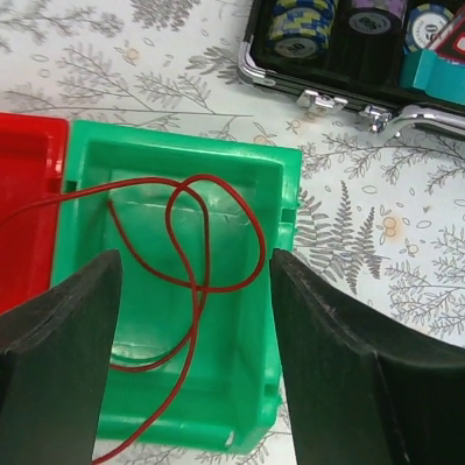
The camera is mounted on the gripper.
tool tip to the green tray near 224,409 - 16.6 centimetres
sideways offset of the black case near 353,79 from fingertips - 9.6 centimetres to the right
remaining end effector advance to the black case near 353,79 - 15.8 centimetres
